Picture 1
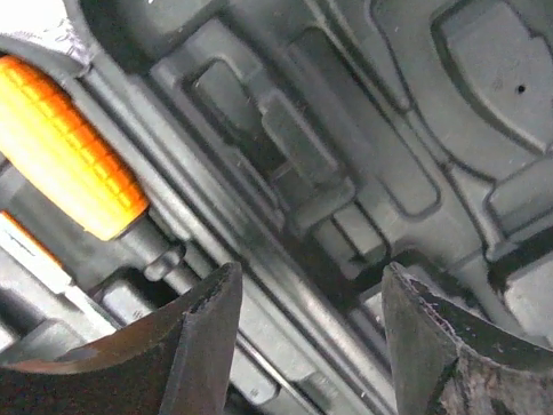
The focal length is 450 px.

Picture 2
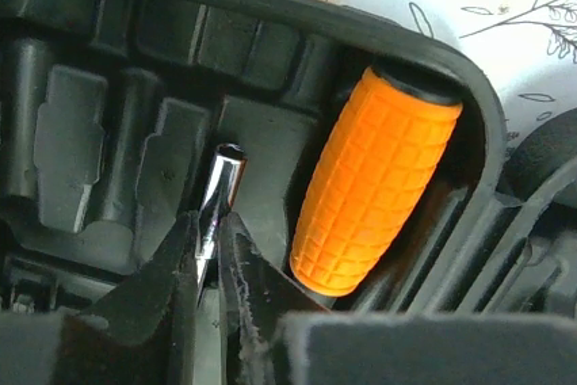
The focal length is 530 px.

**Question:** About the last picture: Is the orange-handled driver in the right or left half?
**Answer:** right

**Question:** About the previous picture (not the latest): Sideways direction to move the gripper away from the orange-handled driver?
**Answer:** right

